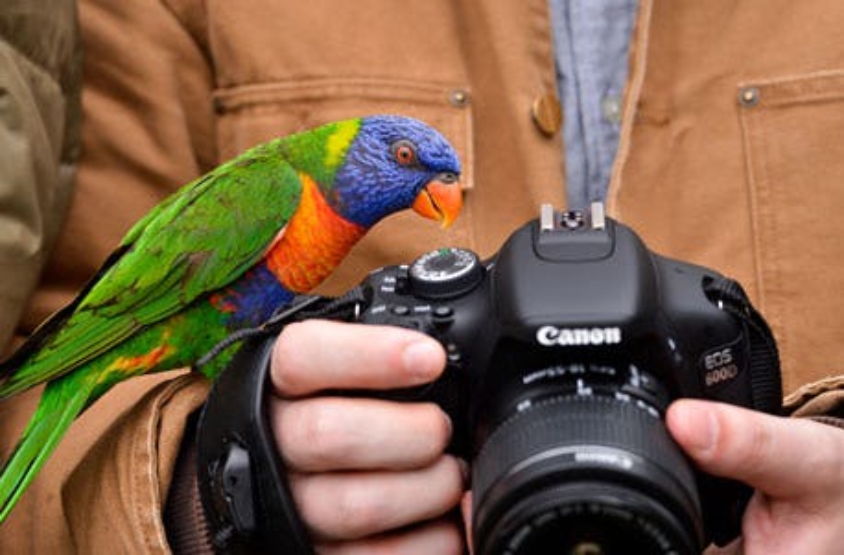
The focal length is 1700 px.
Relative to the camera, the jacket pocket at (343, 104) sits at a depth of 770 mm.
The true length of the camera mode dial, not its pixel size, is 24 mm.
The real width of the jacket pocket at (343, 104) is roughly 127 mm.
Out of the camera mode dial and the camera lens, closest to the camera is the camera lens.
